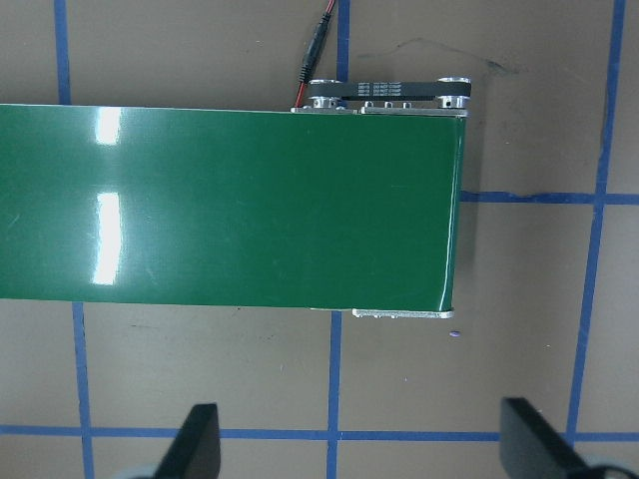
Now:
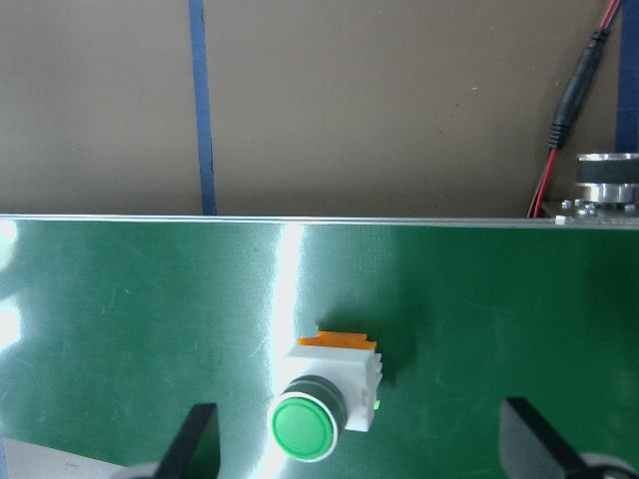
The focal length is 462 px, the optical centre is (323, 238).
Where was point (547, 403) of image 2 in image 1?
[290, 216]
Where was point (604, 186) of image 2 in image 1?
[322, 98]
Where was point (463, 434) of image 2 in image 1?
[246, 240]
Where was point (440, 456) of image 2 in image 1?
[233, 256]
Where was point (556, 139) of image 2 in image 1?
[303, 76]
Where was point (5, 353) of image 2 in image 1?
out of view
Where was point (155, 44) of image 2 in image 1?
out of view
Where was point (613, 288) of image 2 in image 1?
[320, 148]
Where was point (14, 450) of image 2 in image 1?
out of view
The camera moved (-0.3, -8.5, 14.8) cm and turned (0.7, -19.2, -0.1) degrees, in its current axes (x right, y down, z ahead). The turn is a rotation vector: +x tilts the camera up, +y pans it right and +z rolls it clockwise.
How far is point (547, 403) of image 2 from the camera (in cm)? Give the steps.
Same point in image 1: (290, 216)
Lens distortion: small
With the camera's turn undone = (290, 216) rotated by (-0.7, 19.2, 0.1) degrees = (448, 221)
Disparity in y = 221 - 403 = -182 px
Pixels from centre = 221 - 238 = -17 px
Depth = (focal length · move down - pixels from centre · move ahead) / disparity = (462 · (-8.5) - (-17) · 14.8) / (-182) = (-3927 - (-251.6)) / (-182) = -3675.4 / (-182) = 20.2 cm
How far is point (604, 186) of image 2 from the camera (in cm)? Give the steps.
Same point in image 1: (322, 98)
Lens distortion: small
With the camera's turn undone = (322, 98) rotated by (-0.7, 19.2, 0.1) degrees = (483, 96)
Disparity in x = 483 - 604 = -121 px
Pixels from centre = 483 - 323 = 160 px
Depth = (focal length · move right - pixels from centre · move ahead) / disparity = (462 · (-0.3) - 160 · 14.8) / (-121) = (-138.6 - 2368) / (-121) = -2506.6 / (-121) = 20.7 cm
